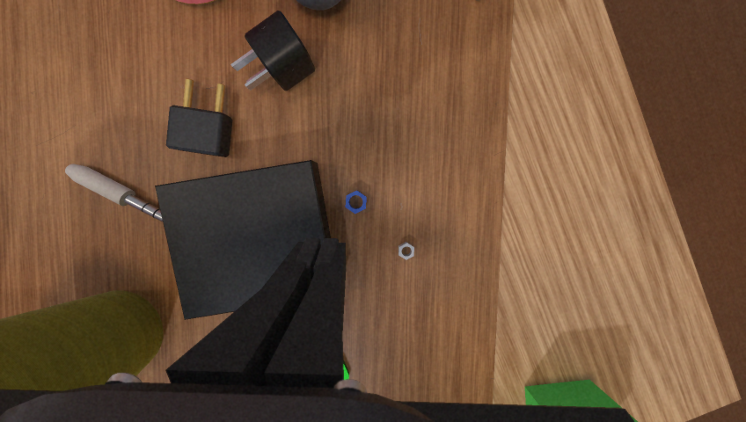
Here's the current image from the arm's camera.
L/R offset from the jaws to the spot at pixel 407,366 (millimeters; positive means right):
42
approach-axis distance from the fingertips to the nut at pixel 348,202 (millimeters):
76
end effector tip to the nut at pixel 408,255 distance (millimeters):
92
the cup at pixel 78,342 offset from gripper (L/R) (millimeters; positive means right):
-121
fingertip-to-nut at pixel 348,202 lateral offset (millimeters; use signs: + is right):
2
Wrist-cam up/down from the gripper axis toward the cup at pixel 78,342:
down
